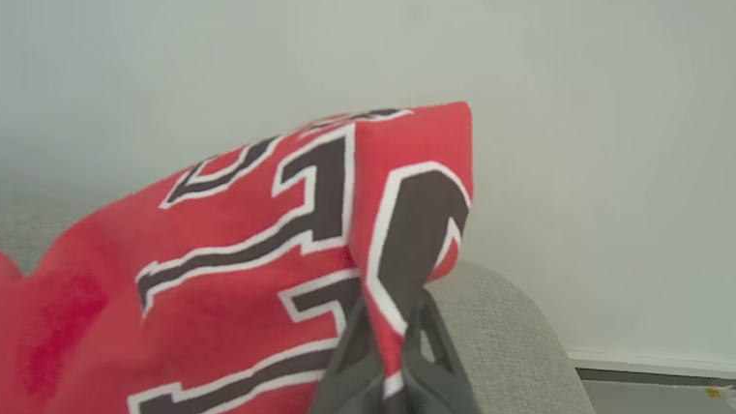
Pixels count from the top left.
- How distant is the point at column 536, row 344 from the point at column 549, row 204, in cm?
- About 17.9 centimetres.
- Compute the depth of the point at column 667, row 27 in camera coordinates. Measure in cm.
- About 34.0 centimetres.
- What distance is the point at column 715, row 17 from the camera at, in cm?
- About 33.7 centimetres.
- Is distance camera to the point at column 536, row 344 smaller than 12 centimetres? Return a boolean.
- False
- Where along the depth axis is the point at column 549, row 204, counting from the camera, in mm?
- About 423 millimetres.
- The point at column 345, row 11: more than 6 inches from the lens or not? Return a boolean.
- True
